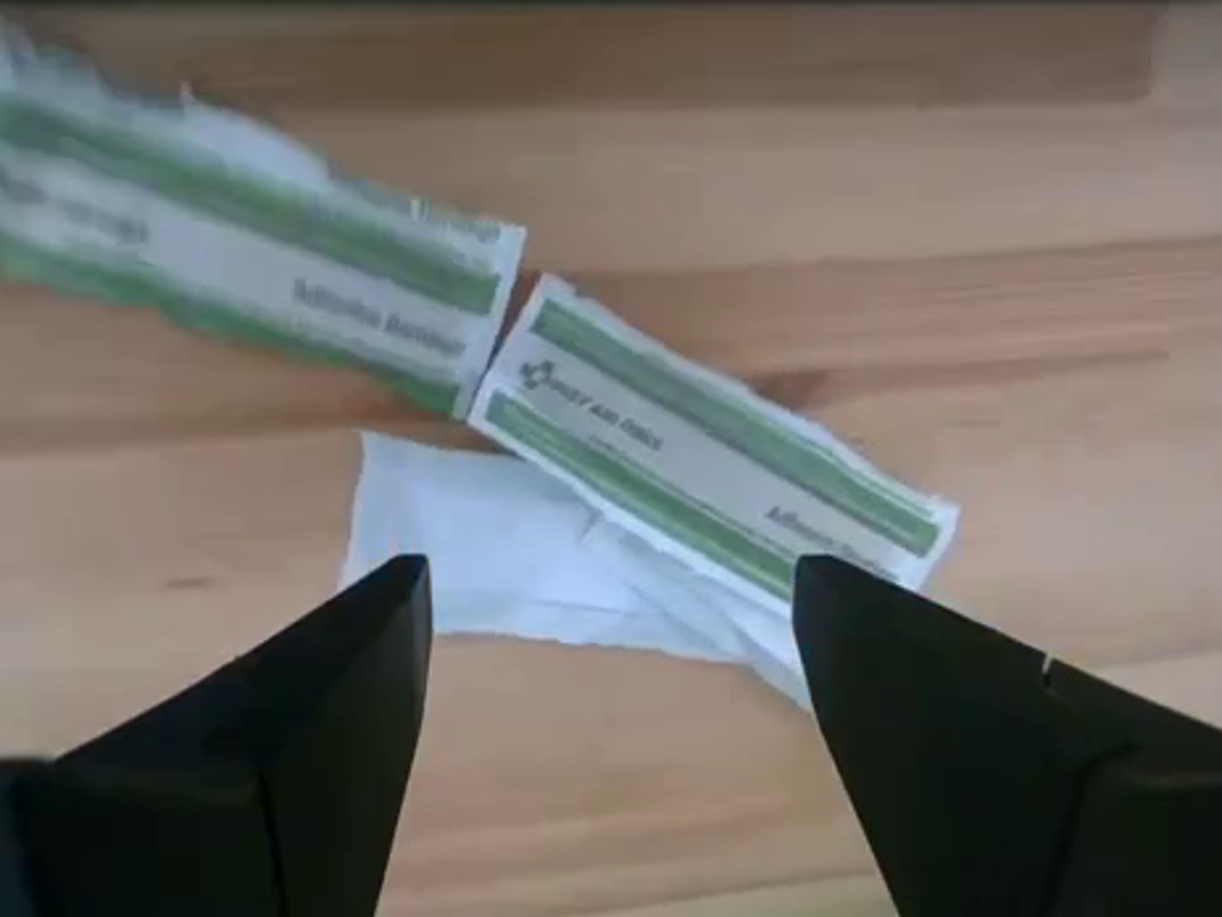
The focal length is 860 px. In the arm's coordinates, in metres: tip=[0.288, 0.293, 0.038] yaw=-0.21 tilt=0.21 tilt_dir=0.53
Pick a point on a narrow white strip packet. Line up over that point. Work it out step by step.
Narrow white strip packet: at (111, 193)
Spot straight below the gripper: (566, 510)
Error right in the image ~ -0.069 m
Error up in the image ~ 0.053 m
Image right, in the arm's axes = (cos(yaw), sin(yaw)) = (cos(-0.21), sin(-0.21)) = (0.978, -0.208)
Image up, in the arm's axes = (-sin(yaw), cos(yaw)) = (0.208, 0.978)
Move = error right * image right + error up * image up = -0.069 * (0.978, -0.208) + 0.053 * (0.208, 0.978) = (-0.056, 0.066) m
Target = tip + move = (0.288, 0.293) + (-0.056, 0.066) = (0.232, 0.359) m
Distance to move = sqrt((-0.056)**2 + 0.066**2) = 0.087 m
Lined up to begin with (within 0.02 m)? 0.087 >= 0.02, so no
